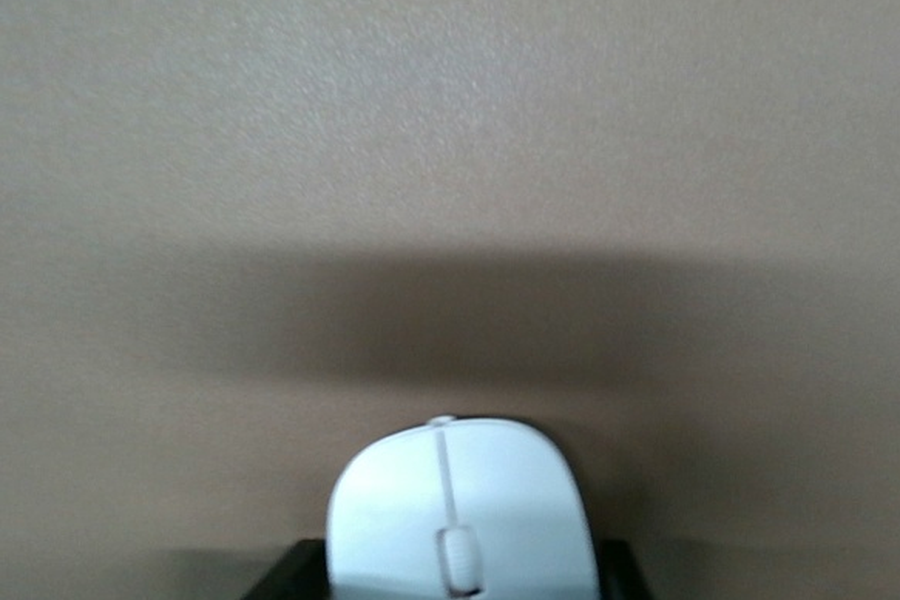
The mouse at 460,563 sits 3.6 centimeters from the gripper's fingertips.
